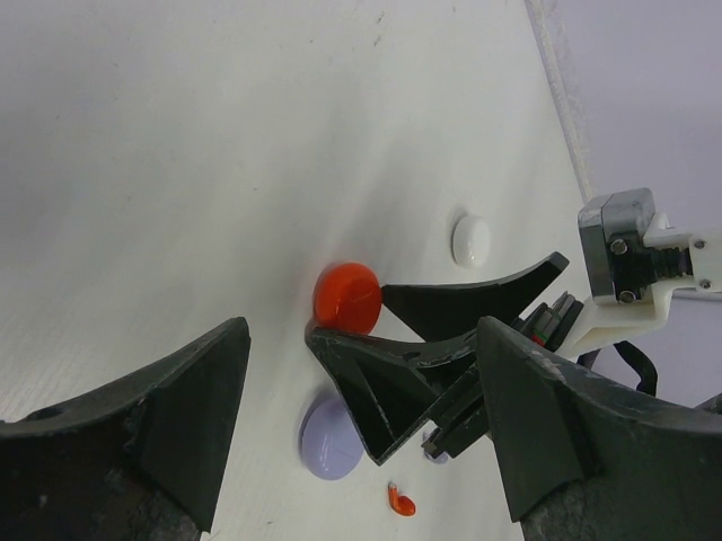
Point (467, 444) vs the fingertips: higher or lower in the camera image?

lower

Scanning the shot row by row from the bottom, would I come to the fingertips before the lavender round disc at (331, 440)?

no

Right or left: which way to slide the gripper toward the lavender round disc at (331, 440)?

left

